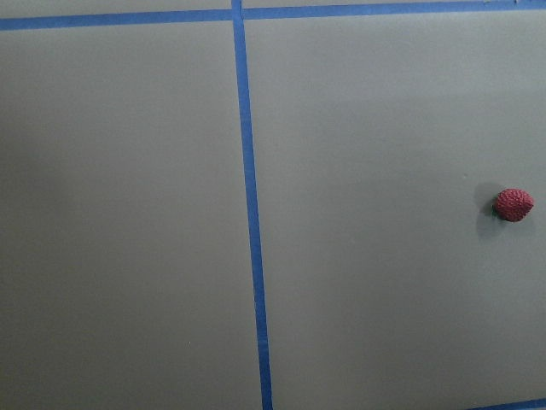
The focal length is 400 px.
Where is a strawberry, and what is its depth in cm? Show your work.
Pixel: (513, 204)
Edge pixels: (500, 192), (525, 216)
Size in pixels = sqrt((525 - 500)^2 + (216 - 192)^2) = 35 px
Physical size: about 3.0 cm
Depth = focal length * physical size / size in pixels = 400 * 3.0 / 35 = 34.3 cm
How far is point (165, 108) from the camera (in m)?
0.348
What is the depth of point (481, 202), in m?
0.380
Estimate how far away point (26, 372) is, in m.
0.348
